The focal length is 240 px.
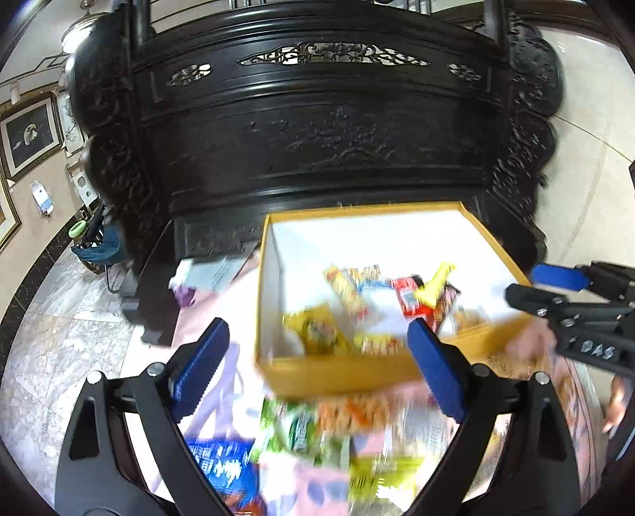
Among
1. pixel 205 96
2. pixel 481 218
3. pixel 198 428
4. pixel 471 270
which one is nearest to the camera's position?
pixel 198 428

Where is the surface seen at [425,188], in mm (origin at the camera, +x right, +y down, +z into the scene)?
(201, -118, 413)

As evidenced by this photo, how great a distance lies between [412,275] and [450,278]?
7.5cm

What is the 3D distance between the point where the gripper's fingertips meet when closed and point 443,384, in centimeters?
7.6

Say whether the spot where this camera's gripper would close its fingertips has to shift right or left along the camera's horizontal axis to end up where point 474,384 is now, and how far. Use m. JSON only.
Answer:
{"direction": "right", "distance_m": 0.056}

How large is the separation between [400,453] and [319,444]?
0.288ft

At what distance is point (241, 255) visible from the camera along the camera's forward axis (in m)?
0.46

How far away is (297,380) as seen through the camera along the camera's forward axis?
198mm

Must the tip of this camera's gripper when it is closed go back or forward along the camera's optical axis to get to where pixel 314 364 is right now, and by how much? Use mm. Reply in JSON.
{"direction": "forward", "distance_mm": 47}

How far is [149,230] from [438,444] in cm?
46.8

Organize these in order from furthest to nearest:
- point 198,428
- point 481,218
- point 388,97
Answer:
point 481,218, point 388,97, point 198,428

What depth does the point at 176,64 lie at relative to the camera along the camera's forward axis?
0.738 feet

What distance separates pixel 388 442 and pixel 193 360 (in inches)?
8.72

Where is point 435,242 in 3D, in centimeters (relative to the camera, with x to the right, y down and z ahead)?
(21.2, -1.8, 40.3)

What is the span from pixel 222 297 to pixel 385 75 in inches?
17.15

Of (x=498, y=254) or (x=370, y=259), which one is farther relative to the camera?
(x=370, y=259)

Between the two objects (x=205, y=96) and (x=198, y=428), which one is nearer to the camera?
(x=198, y=428)

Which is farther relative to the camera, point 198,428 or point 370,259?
point 370,259

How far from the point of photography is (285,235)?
1.220 ft

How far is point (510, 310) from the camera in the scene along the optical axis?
249 mm

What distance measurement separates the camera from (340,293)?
365 millimetres

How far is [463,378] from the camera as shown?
0.214ft

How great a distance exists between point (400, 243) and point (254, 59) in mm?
366

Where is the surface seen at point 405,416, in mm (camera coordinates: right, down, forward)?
(88, 163, 191)

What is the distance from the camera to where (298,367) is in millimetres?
177

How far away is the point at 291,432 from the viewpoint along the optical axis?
0.21 metres

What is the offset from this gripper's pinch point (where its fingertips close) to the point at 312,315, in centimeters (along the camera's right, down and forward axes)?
(-0.7, 4.9, 18.5)
